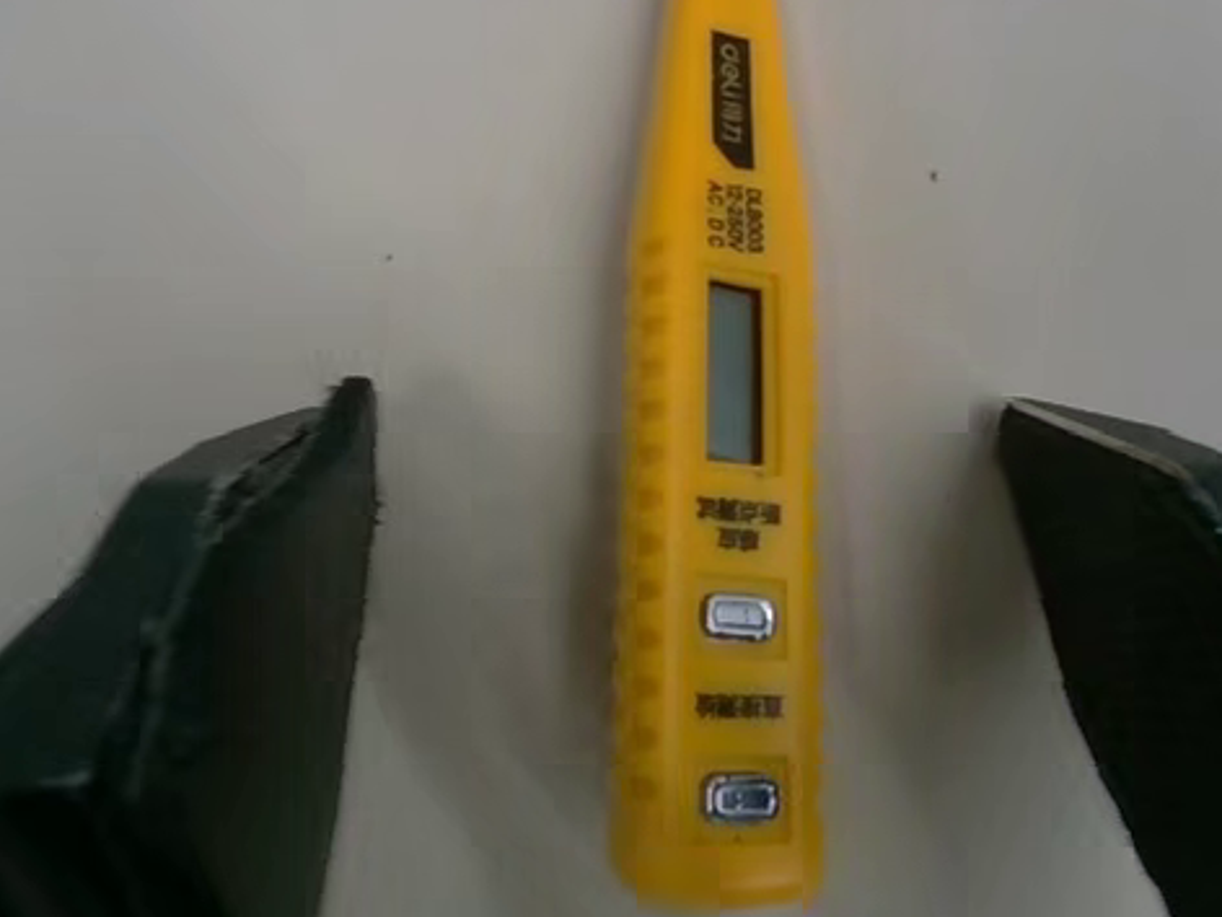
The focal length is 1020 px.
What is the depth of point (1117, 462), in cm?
7.9
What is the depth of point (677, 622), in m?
0.087
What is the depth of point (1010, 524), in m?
0.102
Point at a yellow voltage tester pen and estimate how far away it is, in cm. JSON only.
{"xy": [710, 366], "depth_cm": 9.2}
